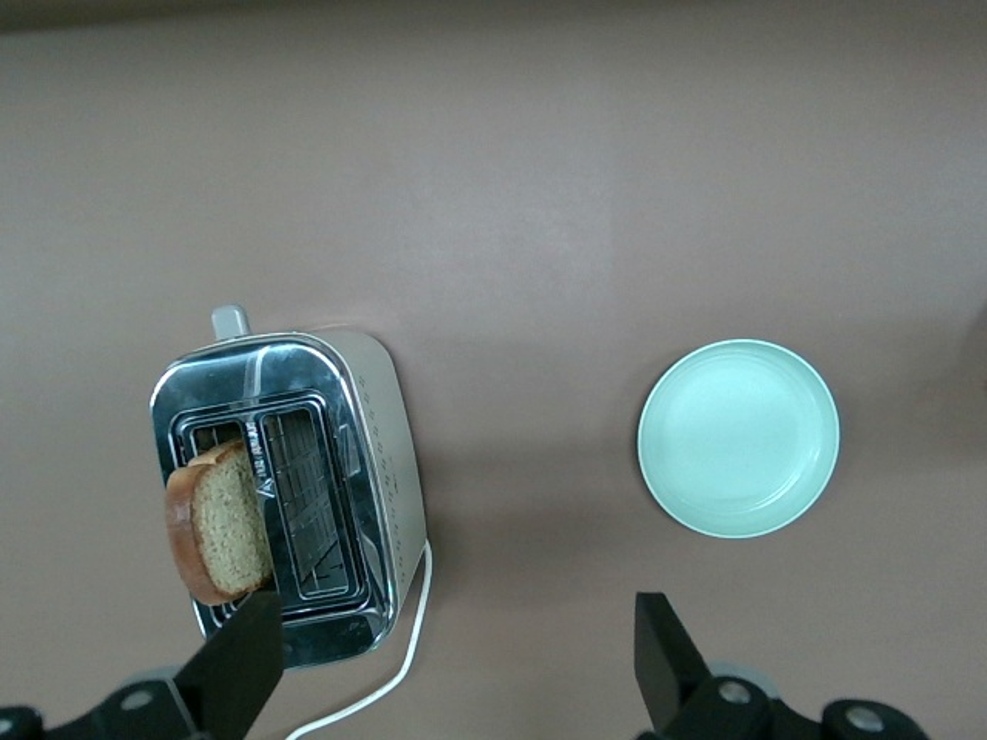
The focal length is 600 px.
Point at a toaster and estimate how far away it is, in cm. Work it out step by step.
Pixel: (313, 401)
Opposite edges: (262, 335), (327, 661)
Size in the image = √((327 - 262)² + (661 - 335)²) = 332 px
Actual size ≈ 24.6 cm
Depth = focal length × actual size / size in the image = 600 × 24.6 / 332 = 44.5 cm
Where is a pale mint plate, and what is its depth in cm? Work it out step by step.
Pixel: (737, 432)
Opposite edges: (639, 438), (838, 438)
Size in the image = 838 - 639 = 199 px
Actual size ≈ 19.7 cm
Depth = focal length × actual size / size in the image = 600 × 19.7 / 199 = 59.4 cm
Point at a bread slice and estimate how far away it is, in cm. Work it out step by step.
Pixel: (218, 535)
Opposite edges: (199, 456), (232, 599)
Size in the image = √((232 - 199)² + (599 - 456)²) = 147 px
Actual size ≈ 10.1 cm
Depth = focal length × actual size / size in the image = 600 × 10.1 / 147 = 41.2 cm
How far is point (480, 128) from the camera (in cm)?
58.1
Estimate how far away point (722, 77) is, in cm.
57.3
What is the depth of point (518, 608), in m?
0.628
